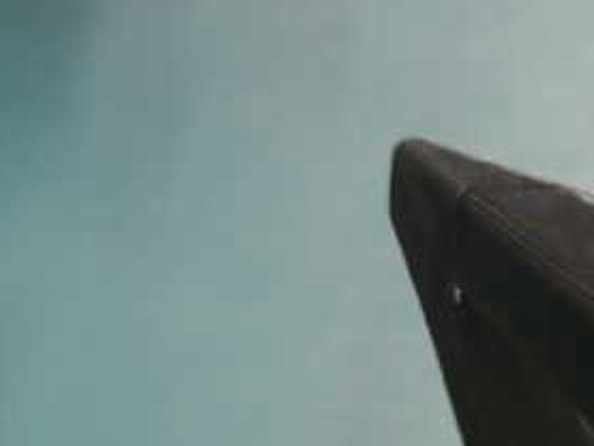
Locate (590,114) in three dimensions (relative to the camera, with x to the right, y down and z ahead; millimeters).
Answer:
(47, -17, 224)

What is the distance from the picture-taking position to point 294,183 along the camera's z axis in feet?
0.69

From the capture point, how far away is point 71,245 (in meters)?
0.20

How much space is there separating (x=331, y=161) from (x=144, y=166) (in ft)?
0.10

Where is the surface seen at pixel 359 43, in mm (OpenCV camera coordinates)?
(9, -27, 208)

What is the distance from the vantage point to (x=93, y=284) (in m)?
0.21

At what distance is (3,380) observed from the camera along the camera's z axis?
0.680 ft

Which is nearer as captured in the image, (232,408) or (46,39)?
(46,39)

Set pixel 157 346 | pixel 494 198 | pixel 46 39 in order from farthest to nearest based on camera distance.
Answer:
pixel 157 346
pixel 46 39
pixel 494 198

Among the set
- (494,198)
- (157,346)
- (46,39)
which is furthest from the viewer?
(157,346)

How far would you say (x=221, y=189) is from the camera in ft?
0.69

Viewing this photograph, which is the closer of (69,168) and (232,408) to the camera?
(69,168)

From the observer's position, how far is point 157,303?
21.1cm

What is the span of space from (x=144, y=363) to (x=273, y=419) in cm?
2.4

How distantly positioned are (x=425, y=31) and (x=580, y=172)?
0.04 m

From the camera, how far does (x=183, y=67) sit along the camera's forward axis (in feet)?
0.66

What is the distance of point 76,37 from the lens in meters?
0.20

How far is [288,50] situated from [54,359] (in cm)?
5.9

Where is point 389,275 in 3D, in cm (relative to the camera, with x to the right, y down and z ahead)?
(1.5, 0.8, 22.2)

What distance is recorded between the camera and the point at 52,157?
0.20 metres

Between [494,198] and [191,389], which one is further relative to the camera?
[191,389]

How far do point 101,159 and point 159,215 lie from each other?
1.3cm
